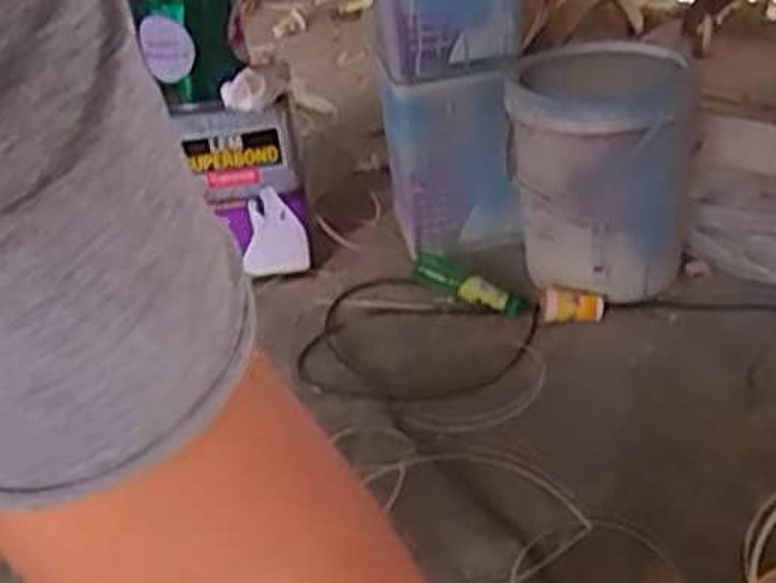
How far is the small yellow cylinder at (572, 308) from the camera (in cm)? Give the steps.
Endpoints: (540, 306), (604, 306)
True span ≈ 10.9 cm
Apparent span = 604 - 540 = 64 px
Focal length ≈ 1030 px
Depth = focal length × true span / apparent span = 1030 × 10.9 / 64 = 175.4 cm
